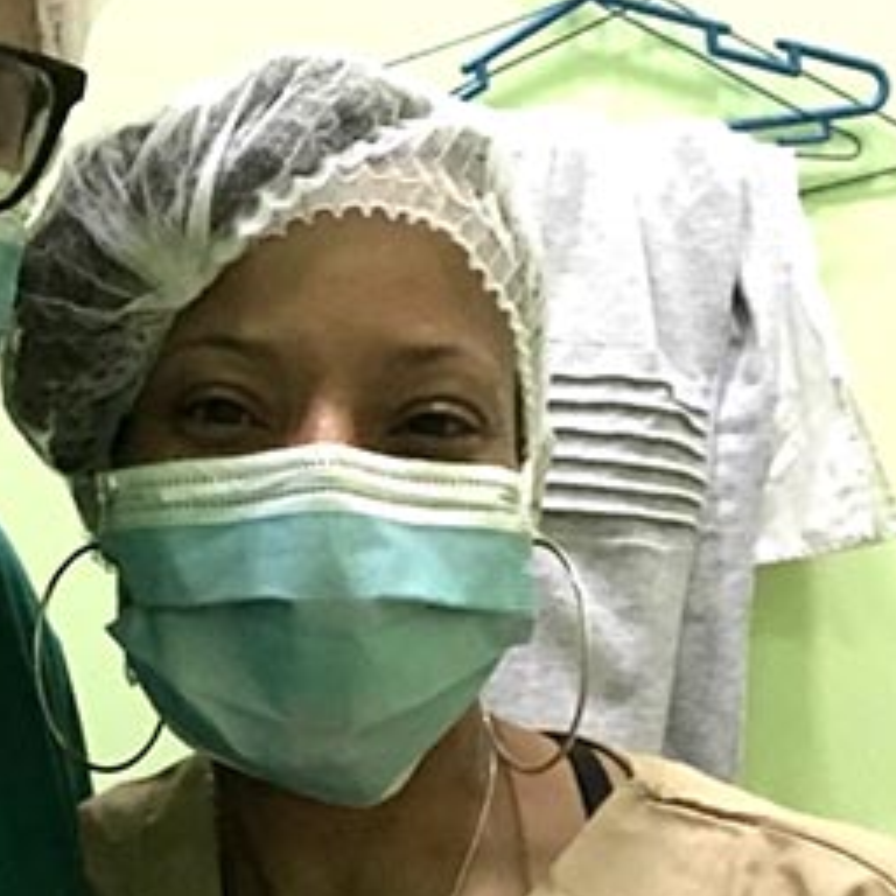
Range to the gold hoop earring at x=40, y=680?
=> about 3.8 ft
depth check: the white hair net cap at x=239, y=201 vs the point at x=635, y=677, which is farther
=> the point at x=635, y=677
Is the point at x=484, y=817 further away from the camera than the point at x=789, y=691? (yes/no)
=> no
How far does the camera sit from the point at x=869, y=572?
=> about 5.1 ft
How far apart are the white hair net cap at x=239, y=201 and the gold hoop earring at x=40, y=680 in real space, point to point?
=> about 0.6 ft
